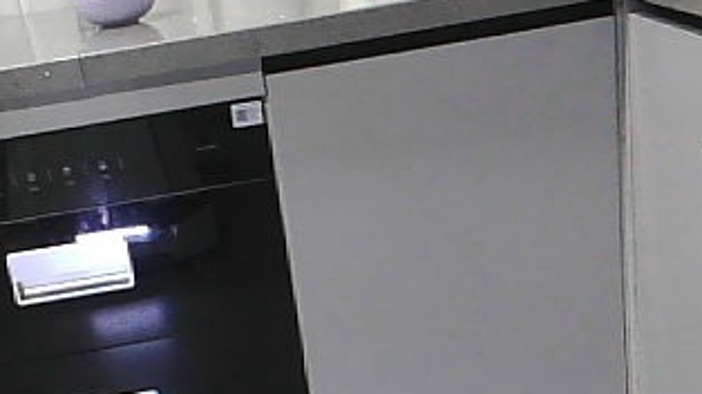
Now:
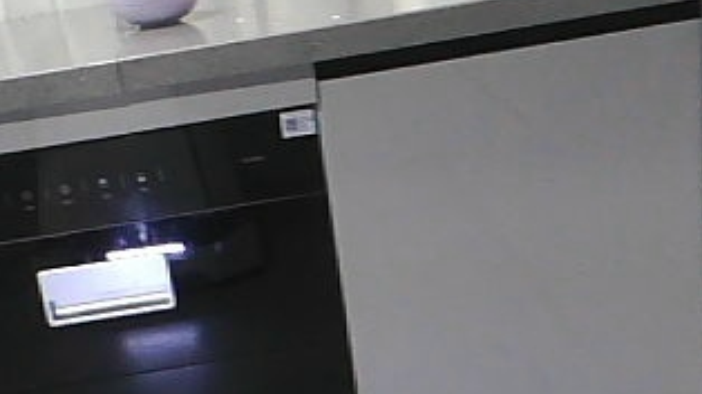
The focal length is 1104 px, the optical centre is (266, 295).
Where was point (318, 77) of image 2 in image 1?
[265, 71]
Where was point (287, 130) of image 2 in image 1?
[237, 121]
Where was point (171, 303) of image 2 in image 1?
[131, 282]
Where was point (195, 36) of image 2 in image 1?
[153, 35]
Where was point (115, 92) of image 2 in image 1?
[78, 86]
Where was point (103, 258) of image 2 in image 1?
[70, 241]
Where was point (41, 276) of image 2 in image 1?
[10, 258]
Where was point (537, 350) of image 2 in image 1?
[472, 323]
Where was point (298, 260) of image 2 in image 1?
[250, 242]
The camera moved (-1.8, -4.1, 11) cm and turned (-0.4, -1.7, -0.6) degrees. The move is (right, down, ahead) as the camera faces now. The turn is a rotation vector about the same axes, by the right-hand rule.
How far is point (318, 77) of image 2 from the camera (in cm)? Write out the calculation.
In image 1: (265, 71)
Lens distortion: small
Without the rotation = (265, 71) rotated by (0.4, 1.7, 0.6) degrees = (300, 63)
Parallax in x = 300 - 318 = -18 px
Pixels from centre = 300 - 266 = 34 px
Depth = (focal length * move right - pixels from centre * move ahead) / parallax = (1104 * (-1.8) - 34 * 11) / (-18) = (-1987.2 - 374) / (-18) = -2361.2 / (-18) = 131.2 cm
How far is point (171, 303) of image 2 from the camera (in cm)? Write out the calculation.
In image 1: (131, 282)
Lens distortion: small
Without the rotation = (131, 282) rotated by (0.4, 1.7, 0.6) degrees = (164, 273)
Parallax in y = 273 - 303 = -30 px
Pixels from centre = 273 - 295 = -22 px
Depth = (focal length * move down - pixels from centre * move ahead) / parallax = (1104 * (-4.1) - (-22) * 11) / (-30) = (-4526.4 - (-242)) / (-30) = -4284.4 / (-30) = 142.8 cm
